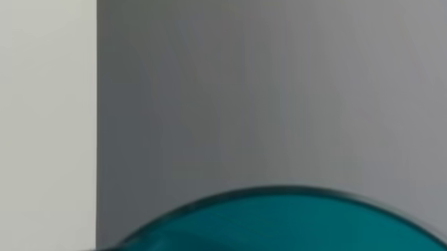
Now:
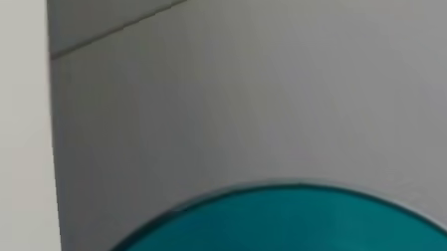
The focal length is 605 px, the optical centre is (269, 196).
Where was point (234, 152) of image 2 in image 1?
out of view
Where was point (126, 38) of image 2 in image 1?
out of view
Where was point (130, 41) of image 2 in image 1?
out of view
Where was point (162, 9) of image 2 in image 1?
out of view
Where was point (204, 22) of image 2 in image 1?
out of view
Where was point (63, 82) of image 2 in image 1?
out of view
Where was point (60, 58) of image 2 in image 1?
out of view
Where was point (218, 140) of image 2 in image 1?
out of view
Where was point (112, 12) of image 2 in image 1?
out of view
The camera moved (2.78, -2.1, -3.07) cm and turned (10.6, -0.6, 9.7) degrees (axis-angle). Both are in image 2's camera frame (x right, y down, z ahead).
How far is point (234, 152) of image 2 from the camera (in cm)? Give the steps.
In image 1: out of view, so can't triangulate
Depth by eye ≈ 42.7 cm
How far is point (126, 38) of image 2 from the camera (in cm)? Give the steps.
In image 1: out of view, so can't triangulate
Depth by eye ≈ 47.0 cm
